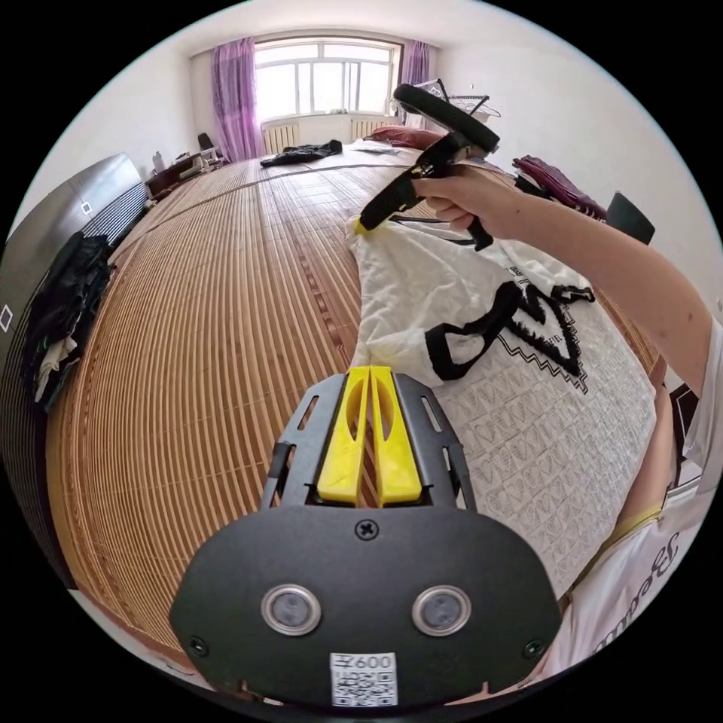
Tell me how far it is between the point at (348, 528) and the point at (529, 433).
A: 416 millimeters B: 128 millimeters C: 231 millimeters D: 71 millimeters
C

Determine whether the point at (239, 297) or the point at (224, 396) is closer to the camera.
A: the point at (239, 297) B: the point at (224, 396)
B

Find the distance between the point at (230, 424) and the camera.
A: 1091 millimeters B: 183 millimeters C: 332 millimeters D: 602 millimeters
B

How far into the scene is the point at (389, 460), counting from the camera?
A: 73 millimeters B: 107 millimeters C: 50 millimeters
A

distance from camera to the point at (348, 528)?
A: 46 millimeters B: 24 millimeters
A

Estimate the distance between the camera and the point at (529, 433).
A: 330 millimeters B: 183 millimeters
B

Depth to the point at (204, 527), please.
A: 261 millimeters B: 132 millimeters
B

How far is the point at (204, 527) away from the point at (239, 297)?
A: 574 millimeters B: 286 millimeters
B

